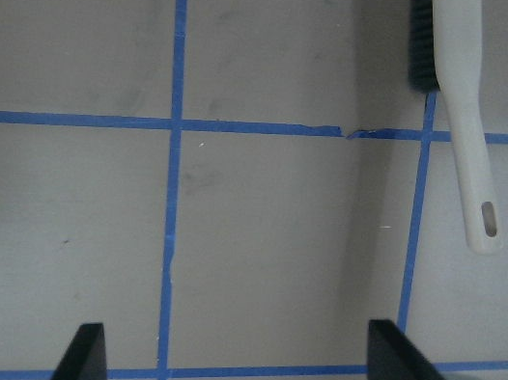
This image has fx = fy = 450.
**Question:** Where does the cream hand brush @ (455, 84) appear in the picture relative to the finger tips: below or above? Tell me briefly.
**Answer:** In the picture, the cream hand brush @ (455, 84) is above the finger tips.

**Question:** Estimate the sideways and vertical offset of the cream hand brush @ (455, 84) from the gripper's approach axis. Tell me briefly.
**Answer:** It's 19.6 centimetres right and 11.0 centimetres up.

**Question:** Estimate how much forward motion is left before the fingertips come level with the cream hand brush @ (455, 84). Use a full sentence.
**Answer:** The remaining forward travel before the fingers are even with the cream hand brush @ (455, 84) is 21.5 centimetres.

